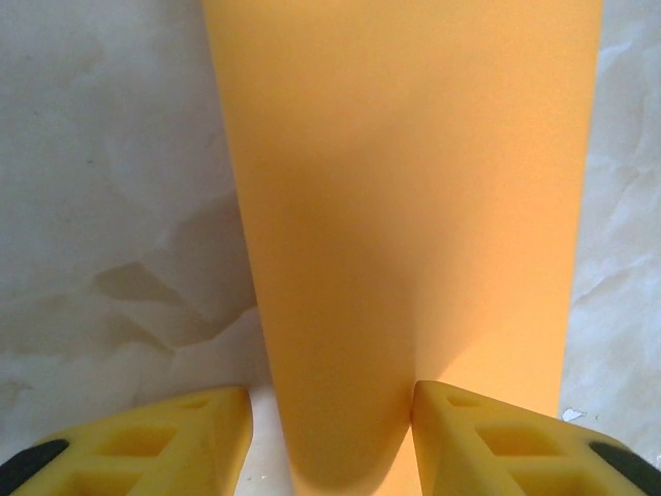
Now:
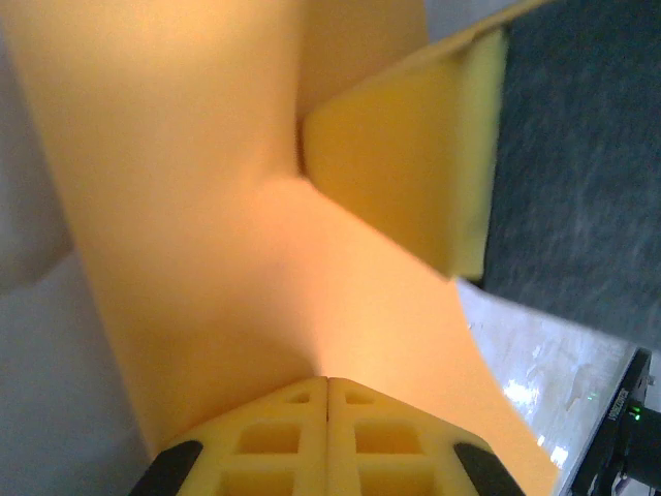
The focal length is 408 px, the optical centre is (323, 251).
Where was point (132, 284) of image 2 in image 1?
[270, 344]
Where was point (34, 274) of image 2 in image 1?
[213, 332]
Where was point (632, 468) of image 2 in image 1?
out of view
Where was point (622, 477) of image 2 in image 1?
out of view
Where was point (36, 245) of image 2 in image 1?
[217, 314]
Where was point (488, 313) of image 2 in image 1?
[606, 405]
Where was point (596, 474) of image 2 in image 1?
out of view
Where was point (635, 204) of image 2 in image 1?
out of view
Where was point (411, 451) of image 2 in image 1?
on the gripper
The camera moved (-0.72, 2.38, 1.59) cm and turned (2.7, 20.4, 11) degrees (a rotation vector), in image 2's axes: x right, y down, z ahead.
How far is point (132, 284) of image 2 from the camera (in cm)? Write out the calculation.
Same point in image 1: (270, 344)
Lens distortion: small
With the camera's turn undone = (270, 344) rotated by (-2.7, -20.4, -11) degrees = (132, 401)
Disparity in y = 401 - 284 = 117 px
Pixels from centre = 401 - 251 = 150 px
Depth = (focal length × move down - pixels from centre × move ahead) / disparity = (408 × 2.38 - 150 × 1.59) / 117 = (971.04 - 238.5) / 117 = 732.54 / 117 = 6.3 cm
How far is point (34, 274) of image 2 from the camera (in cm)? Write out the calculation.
Same point in image 1: (213, 332)
Lens distortion: small
With the camera's turn undone = (213, 332) rotated by (-2.7, -20.4, -11) degrees = (55, 408)
Disparity in y = 408 - 274 = 134 px
Pixels from centre = 408 - 251 = 157 px
Depth = (focal length × move down - pixels from centre × move ahead) / disparity = (408 × 2.38 - 157 × 1.59) / 134 = (971.04 - 249.63) / 134 = 721.41 / 134 = 5.4 cm
